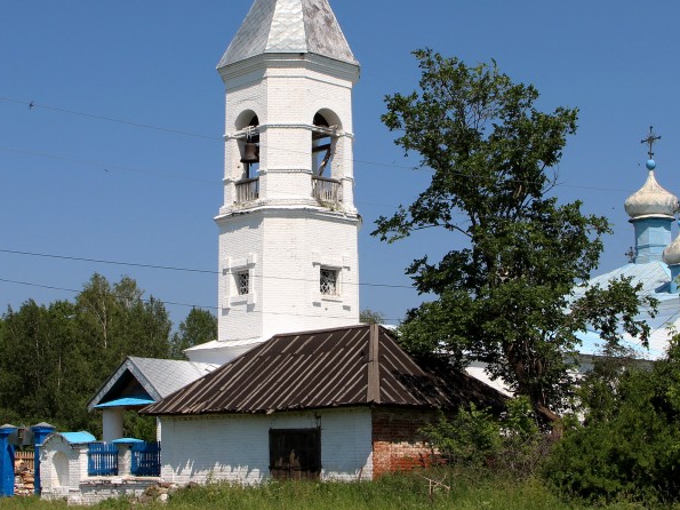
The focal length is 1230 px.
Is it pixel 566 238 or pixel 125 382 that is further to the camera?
pixel 125 382

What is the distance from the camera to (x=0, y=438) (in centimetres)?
2751

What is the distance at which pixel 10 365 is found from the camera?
50261mm

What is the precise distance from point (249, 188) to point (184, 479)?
699 cm

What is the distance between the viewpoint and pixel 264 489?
19.5 m

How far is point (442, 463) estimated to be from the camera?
20.1 m

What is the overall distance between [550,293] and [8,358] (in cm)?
3441

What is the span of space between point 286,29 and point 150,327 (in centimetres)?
3002

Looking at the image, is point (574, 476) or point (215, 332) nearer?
point (574, 476)

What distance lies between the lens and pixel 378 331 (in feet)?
75.3

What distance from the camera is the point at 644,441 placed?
16.1 m

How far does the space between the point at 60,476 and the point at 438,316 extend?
10.2 metres

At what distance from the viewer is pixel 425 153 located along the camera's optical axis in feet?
70.9

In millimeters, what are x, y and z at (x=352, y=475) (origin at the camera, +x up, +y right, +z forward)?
(-3667, 215, 20670)

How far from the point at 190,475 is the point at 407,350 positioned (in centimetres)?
529

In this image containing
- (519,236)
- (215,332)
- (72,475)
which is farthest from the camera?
(215,332)

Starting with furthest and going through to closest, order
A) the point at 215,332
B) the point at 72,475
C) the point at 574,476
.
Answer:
the point at 215,332 → the point at 72,475 → the point at 574,476

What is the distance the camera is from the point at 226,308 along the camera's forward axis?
2757 cm

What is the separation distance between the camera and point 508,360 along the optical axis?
2144cm

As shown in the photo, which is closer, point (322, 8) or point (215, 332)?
point (322, 8)

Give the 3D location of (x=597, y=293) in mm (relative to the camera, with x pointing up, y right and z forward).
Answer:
(-662, 4443, 21133)

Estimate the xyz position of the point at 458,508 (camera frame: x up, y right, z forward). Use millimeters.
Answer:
(-3045, 1434, 14873)

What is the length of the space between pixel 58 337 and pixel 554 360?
110 ft
